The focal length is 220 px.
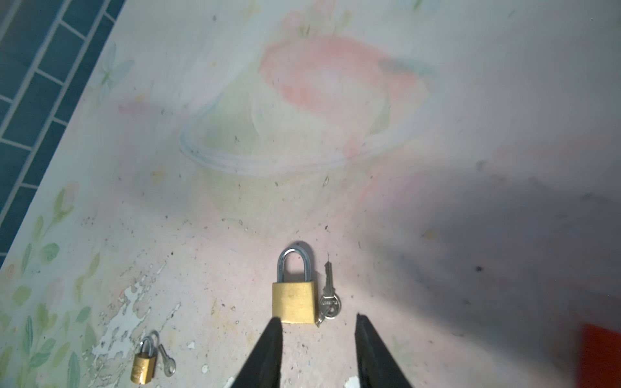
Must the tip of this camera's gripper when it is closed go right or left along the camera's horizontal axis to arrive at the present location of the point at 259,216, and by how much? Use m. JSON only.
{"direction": "left", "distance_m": 0.051}

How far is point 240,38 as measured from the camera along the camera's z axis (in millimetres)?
265

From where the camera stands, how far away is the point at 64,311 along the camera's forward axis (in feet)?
0.903

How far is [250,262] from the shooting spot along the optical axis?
0.637 feet

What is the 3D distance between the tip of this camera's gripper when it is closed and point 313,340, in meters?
0.081

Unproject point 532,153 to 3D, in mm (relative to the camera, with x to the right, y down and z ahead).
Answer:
(137, -30, 138)

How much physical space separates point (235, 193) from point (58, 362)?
29.6cm

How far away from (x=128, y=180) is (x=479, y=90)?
0.387 m

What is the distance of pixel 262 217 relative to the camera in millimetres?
200

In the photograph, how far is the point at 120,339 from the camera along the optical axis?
23.1 centimetres

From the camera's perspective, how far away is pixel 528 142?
14.1 centimetres

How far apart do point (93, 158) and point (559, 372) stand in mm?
529

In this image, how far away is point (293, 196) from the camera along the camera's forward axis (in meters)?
0.193

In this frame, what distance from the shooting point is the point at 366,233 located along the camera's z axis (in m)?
0.164

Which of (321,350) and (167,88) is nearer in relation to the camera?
(321,350)

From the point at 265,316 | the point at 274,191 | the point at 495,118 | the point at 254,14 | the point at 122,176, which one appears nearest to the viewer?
the point at 495,118

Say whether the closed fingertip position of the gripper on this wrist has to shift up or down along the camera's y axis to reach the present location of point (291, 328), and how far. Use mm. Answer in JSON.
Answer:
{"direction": "down", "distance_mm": 41}

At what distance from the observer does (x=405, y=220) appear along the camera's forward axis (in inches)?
6.16

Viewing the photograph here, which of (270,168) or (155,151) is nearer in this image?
(270,168)

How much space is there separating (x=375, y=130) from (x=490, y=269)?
0.119 meters

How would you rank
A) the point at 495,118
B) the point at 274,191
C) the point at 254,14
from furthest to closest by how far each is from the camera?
the point at 254,14 → the point at 274,191 → the point at 495,118

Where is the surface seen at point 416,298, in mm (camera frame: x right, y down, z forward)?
(66, 59, 144)

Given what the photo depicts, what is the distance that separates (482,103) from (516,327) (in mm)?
136

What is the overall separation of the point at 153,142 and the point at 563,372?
1.348ft

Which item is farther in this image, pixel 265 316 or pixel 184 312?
pixel 184 312

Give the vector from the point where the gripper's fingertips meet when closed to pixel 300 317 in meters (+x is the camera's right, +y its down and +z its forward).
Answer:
(-0.010, 0.027, 0.065)

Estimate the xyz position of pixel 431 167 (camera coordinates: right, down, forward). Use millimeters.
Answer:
(83, -24, 158)
